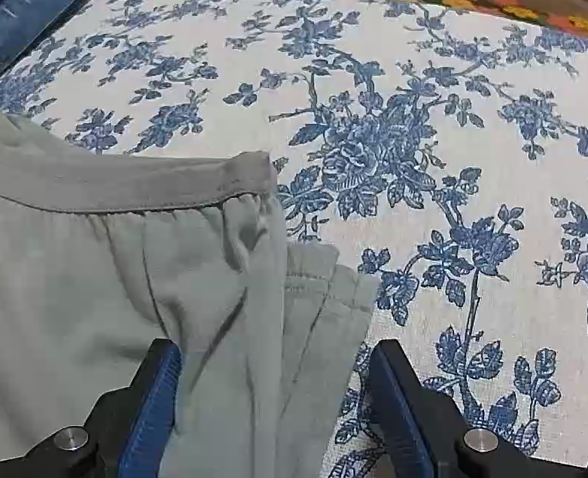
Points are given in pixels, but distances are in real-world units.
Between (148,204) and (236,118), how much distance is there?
0.260 feet

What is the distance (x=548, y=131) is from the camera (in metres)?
0.190

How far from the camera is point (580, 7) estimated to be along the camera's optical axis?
95.9 centimetres

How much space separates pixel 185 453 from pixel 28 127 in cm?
17.6

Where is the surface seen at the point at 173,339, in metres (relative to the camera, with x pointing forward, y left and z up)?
(0.123, 0.033, -0.028)

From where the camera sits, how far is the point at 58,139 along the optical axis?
0.655 ft

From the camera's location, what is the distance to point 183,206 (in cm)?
14.2

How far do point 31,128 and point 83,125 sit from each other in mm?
28

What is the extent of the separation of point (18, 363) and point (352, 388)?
0.099 meters

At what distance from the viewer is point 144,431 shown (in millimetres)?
83

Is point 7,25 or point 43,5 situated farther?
point 43,5

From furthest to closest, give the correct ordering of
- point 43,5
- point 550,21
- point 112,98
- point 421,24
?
1. point 550,21
2. point 43,5
3. point 421,24
4. point 112,98

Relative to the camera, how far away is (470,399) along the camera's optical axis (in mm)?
120

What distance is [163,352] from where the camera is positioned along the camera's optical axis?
0.109 metres

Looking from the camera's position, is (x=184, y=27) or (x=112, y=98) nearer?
(x=112, y=98)

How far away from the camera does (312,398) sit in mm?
118

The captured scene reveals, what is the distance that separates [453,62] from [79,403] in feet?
0.773

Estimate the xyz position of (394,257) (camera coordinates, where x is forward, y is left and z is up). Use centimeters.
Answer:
(15.2, -3.3, -0.6)

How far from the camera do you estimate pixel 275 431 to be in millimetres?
107

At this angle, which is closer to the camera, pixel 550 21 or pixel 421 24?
pixel 421 24

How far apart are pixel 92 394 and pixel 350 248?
0.309ft

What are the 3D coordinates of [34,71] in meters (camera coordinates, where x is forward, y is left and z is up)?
(0.266, 0.177, 0.115)

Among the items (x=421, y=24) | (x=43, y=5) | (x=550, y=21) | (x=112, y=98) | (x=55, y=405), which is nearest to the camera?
(x=55, y=405)
